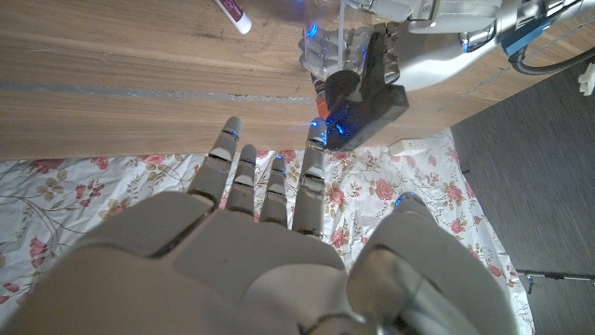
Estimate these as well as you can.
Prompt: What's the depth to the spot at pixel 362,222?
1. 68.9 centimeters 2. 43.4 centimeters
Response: 1. 68.9 centimeters

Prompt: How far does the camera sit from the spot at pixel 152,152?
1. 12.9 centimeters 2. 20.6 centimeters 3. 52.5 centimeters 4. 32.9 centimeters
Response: 3. 52.5 centimeters

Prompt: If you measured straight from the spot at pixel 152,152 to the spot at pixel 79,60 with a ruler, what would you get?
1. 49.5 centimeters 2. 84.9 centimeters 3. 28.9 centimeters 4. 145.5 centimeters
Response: 3. 28.9 centimeters

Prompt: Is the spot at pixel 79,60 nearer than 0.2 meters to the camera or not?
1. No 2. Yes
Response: 1. No

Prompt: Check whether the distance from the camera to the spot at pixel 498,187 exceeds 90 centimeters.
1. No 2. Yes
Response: 2. Yes

